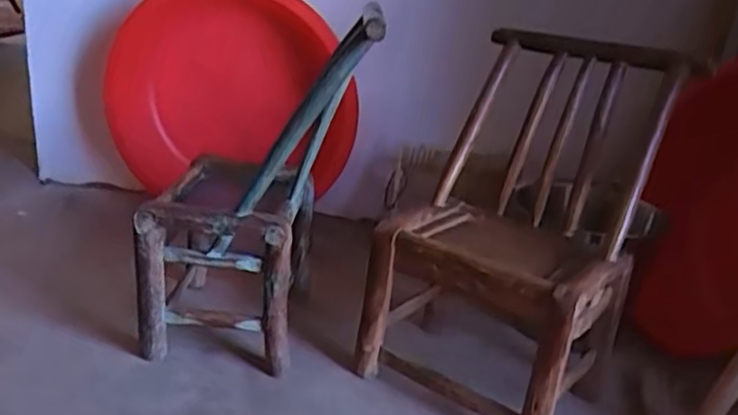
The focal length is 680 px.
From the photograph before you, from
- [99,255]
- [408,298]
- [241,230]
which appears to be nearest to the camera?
[241,230]

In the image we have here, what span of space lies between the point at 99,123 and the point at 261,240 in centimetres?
77.0

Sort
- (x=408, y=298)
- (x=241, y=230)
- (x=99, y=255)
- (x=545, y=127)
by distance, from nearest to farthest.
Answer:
(x=241, y=230) < (x=408, y=298) < (x=545, y=127) < (x=99, y=255)

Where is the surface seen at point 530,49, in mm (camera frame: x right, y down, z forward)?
(314, -309, 1351)

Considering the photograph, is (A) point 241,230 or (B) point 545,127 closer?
(A) point 241,230

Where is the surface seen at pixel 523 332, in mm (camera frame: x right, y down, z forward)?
(322, 261, 1439)

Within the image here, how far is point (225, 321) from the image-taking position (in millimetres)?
1180

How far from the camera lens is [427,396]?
1181 mm

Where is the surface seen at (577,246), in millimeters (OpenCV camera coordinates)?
(370, 70, 1233)

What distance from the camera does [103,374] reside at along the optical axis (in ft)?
3.780

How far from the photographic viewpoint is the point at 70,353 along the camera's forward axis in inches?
46.75

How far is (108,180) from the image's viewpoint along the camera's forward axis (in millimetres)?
1715

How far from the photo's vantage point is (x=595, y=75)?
1.347m

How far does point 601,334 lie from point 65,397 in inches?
36.93

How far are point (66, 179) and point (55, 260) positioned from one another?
0.254m

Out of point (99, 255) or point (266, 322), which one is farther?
point (99, 255)

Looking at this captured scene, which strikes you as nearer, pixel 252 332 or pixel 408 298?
pixel 252 332

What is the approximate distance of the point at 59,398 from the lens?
1102mm

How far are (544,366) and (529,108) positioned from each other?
0.705 meters

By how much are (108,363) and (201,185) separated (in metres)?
0.370

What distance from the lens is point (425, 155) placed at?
1.684 m

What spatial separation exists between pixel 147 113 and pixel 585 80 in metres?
1.015

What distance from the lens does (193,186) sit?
1305 mm
